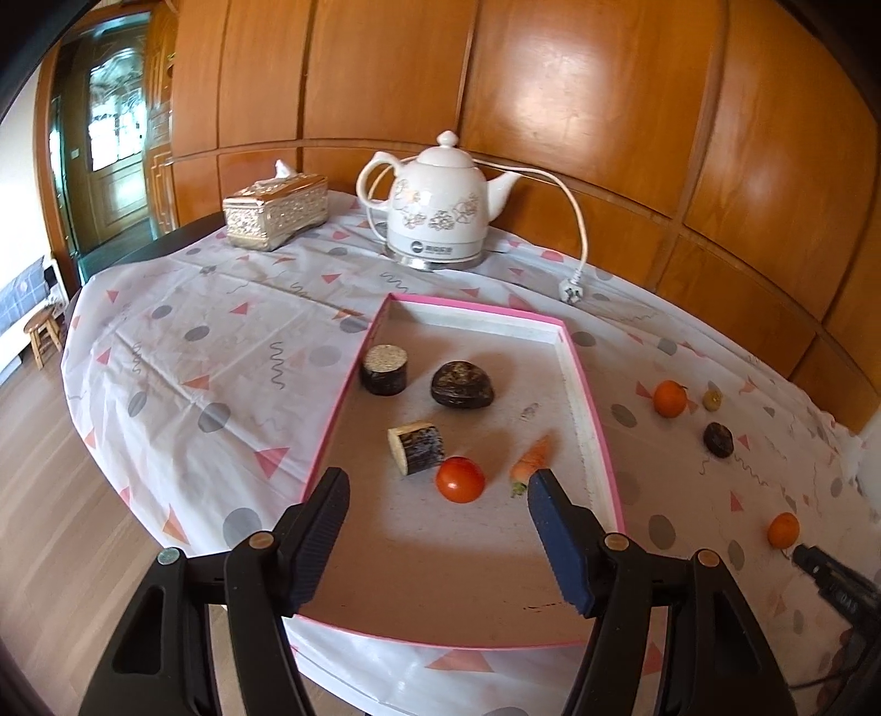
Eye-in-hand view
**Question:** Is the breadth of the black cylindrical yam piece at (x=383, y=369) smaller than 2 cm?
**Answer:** no

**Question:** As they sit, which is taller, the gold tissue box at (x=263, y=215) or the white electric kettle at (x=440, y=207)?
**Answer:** the white electric kettle

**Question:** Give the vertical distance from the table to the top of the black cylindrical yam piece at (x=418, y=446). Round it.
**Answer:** 4 cm

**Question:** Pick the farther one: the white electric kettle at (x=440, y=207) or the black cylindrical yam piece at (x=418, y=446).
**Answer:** the white electric kettle

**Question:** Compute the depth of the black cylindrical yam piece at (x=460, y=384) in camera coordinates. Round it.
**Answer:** 25 cm

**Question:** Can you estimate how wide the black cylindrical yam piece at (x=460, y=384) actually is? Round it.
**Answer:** 5 cm

